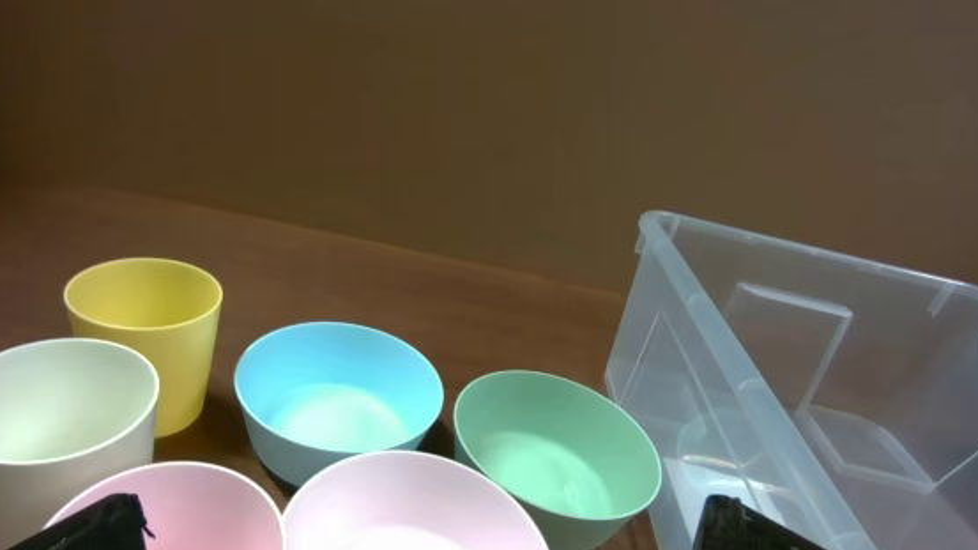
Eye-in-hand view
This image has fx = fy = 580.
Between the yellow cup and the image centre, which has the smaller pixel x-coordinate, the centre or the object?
the object

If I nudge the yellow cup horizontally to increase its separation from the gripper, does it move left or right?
left

